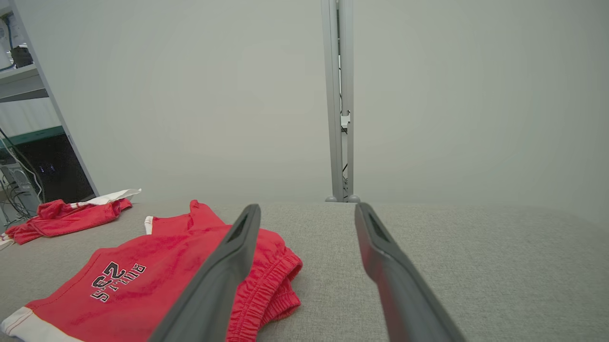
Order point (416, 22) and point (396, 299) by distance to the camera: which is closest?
Looks like point (396, 299).
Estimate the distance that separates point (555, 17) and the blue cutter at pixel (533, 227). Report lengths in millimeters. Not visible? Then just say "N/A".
N/A
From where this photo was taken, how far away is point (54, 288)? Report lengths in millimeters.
Looks like 289mm.
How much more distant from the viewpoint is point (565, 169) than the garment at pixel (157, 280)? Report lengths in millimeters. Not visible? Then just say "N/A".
Around 316mm deeper.
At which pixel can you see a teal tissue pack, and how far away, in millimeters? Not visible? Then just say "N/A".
N/A
